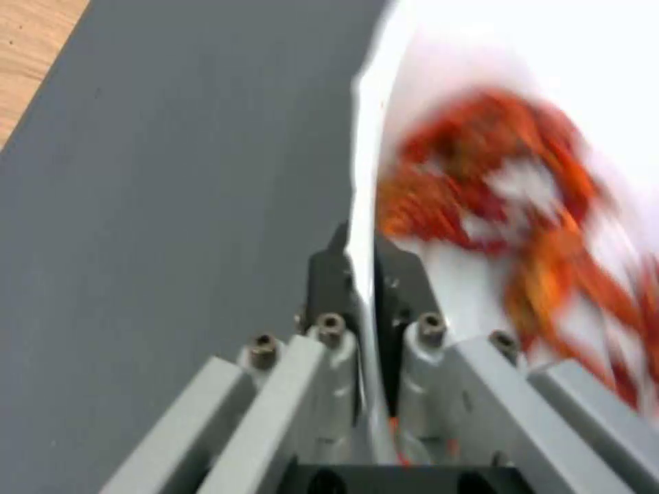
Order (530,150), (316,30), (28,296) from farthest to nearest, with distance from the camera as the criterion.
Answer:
(316,30) > (530,150) > (28,296)

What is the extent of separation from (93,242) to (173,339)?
6.1 cm

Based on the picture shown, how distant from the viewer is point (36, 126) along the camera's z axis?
19.5 cm

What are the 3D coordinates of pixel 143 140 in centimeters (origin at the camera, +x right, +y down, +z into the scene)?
(-11.3, -4.9, 20.3)

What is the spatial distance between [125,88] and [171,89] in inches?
1.10

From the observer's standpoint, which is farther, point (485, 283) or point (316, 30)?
point (316, 30)

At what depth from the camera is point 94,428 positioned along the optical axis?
0.157 m

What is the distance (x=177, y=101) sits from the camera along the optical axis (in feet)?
0.703

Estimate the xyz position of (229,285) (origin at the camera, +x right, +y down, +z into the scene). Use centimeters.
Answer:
(-5.5, 1.6, 18.6)

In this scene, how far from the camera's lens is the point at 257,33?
23.9 centimetres

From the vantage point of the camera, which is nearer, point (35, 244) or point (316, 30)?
point (35, 244)

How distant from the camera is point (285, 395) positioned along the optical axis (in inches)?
2.90

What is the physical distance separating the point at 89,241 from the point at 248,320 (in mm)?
93

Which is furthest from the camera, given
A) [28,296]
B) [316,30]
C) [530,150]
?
[316,30]

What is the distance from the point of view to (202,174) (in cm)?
20.2

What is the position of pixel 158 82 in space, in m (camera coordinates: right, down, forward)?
(-0.111, -0.081, 0.216)

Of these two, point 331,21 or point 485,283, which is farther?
point 331,21

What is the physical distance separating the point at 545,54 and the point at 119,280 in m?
0.252

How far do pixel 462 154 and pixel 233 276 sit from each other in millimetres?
146

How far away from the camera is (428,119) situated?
19.7 cm

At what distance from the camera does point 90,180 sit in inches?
7.53

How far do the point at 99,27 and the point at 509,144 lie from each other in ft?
0.888

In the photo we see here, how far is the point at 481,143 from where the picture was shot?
0.654 feet
